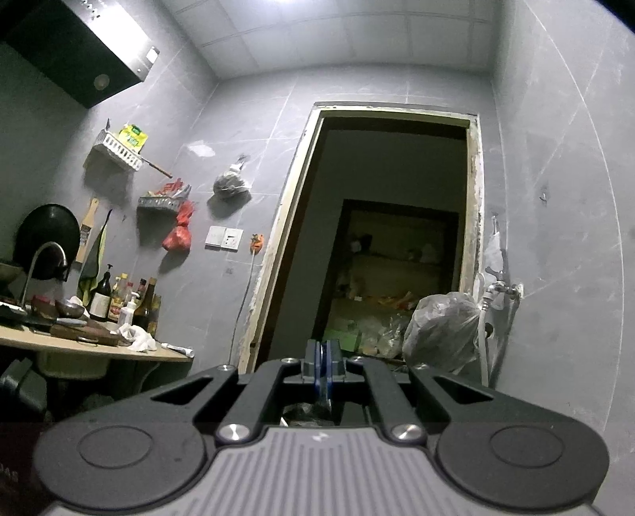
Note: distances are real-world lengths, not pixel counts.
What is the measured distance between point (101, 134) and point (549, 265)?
65.86 inches

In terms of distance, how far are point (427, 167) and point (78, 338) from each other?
2411mm

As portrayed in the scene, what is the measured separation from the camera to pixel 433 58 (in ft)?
3.759

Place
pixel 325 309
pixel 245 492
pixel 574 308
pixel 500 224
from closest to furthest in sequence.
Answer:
pixel 245 492, pixel 574 308, pixel 500 224, pixel 325 309

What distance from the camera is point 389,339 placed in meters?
2.206

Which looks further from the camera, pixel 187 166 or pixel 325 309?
pixel 325 309

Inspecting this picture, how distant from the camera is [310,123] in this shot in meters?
1.281

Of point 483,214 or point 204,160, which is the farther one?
point 204,160

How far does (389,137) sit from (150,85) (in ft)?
5.373

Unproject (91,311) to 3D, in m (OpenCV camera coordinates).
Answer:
(-1.070, 0.164, 1.053)

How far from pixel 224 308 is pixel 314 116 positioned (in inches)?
38.97

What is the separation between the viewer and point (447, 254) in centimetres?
212.4

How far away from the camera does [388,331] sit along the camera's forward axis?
2224 mm

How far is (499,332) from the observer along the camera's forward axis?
0.805 meters

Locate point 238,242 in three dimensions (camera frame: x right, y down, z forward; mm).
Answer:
(-350, -142, 1197)

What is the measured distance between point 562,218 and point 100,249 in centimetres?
167.4

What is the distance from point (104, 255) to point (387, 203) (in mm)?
2084

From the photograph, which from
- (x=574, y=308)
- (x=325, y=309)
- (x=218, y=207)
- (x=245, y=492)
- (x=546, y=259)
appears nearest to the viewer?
(x=245, y=492)

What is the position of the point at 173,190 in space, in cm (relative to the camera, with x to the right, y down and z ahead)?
(-73.7, -42.8, 128.6)

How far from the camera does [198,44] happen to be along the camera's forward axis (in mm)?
1264

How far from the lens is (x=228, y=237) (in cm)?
121.6

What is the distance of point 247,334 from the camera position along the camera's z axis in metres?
1.095

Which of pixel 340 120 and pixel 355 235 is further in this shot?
pixel 355 235
